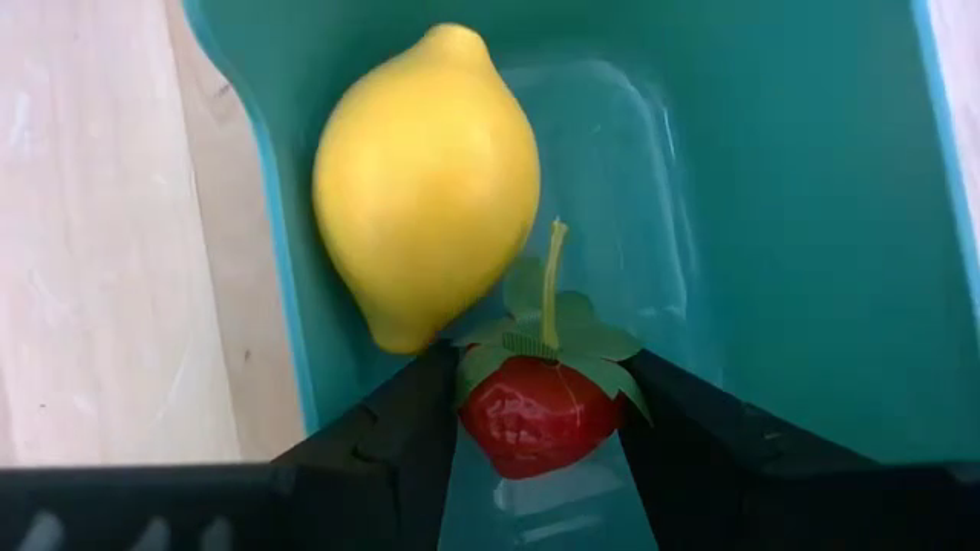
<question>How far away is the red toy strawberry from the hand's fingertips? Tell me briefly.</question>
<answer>Measured at the fingertips, my distance to the red toy strawberry is 0.026 m.</answer>
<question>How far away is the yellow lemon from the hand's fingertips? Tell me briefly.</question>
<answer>Measured at the fingertips, my distance to the yellow lemon is 0.049 m.</answer>
